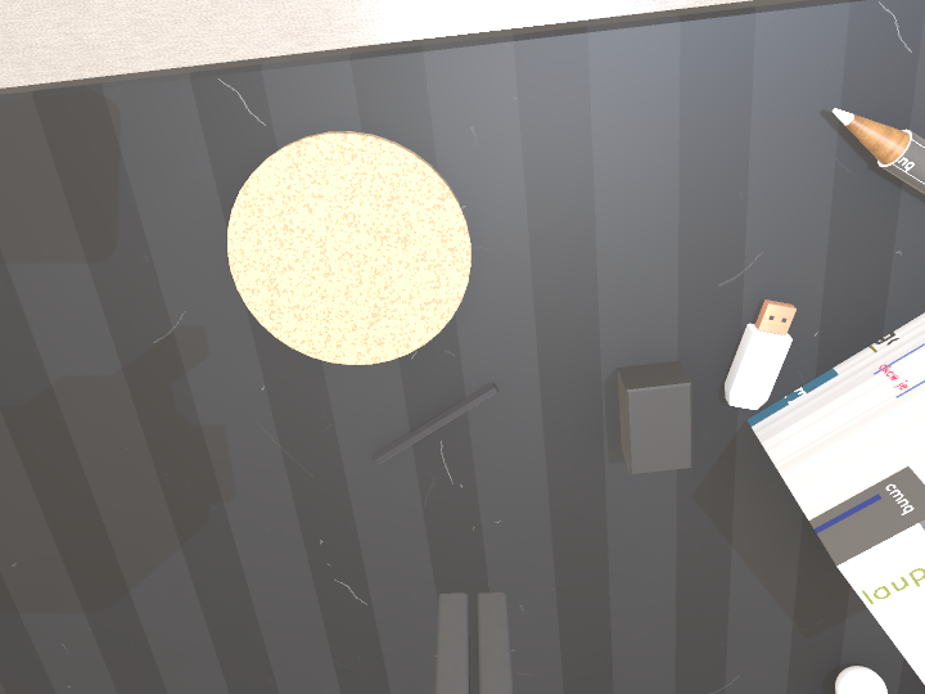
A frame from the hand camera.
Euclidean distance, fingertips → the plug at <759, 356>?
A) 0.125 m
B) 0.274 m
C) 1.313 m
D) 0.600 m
B)
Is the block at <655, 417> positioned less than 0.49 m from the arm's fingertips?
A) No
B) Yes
B)
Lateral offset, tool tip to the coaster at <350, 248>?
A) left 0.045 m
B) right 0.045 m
A)
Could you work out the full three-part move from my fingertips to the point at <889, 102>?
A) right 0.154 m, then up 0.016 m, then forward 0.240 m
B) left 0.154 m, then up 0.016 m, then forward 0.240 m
A)
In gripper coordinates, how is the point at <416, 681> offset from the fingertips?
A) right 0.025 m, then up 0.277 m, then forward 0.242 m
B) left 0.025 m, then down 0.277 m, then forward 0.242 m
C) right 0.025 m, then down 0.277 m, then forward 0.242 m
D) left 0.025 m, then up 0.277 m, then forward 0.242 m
B)
